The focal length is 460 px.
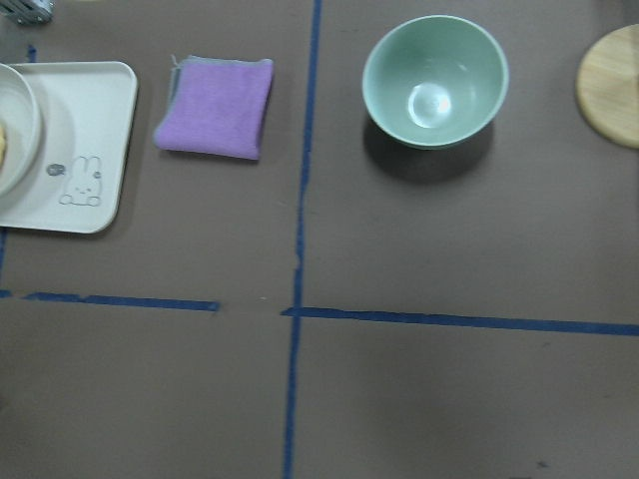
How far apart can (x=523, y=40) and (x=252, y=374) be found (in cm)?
45.6

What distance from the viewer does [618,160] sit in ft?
1.467

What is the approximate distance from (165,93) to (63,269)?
25.0 cm

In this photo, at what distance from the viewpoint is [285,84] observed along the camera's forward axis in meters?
0.540

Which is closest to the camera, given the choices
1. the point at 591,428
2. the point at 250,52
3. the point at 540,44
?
the point at 591,428

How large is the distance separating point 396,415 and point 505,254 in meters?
0.190

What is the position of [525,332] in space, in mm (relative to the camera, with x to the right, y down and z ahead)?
(194, 90, 437)

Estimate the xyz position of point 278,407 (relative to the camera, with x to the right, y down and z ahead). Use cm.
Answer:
(-4.4, 17.4, 47.4)

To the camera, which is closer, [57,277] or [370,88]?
[370,88]

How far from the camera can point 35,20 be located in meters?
0.630

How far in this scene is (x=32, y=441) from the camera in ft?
1.728

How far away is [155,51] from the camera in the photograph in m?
0.590

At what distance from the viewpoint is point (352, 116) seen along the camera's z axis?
1.689ft

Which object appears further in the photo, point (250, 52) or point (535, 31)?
point (250, 52)

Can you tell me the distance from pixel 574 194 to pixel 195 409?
446mm

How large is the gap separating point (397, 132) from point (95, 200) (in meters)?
0.372

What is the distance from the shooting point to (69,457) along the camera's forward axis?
0.513m

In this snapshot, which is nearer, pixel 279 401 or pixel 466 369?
pixel 466 369

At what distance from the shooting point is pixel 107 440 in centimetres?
50.7

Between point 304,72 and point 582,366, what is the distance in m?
0.421

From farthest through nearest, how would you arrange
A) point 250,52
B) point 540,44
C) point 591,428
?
point 250,52 > point 540,44 > point 591,428

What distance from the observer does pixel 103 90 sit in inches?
23.37

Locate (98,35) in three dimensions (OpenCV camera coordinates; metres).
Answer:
(-0.297, -0.271, 0.615)
